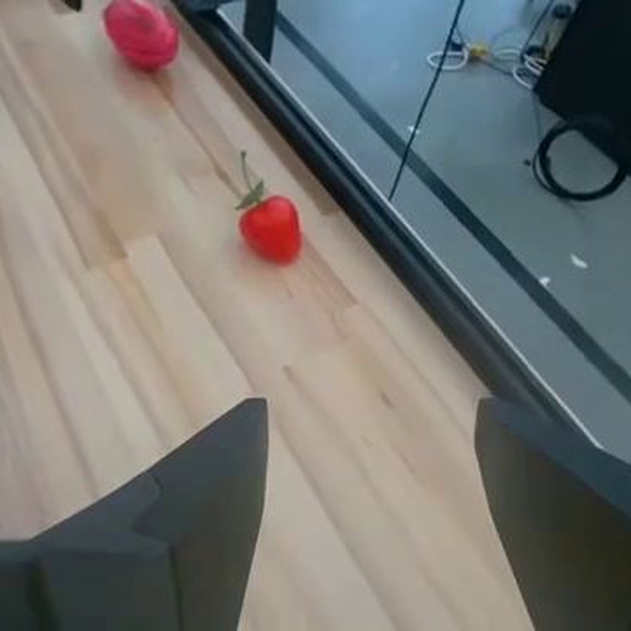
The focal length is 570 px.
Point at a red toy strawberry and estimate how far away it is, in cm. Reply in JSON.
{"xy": [270, 219], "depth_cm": 36.0}
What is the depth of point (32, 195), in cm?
37.0
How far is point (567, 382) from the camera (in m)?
1.495
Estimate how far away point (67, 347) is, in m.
0.313
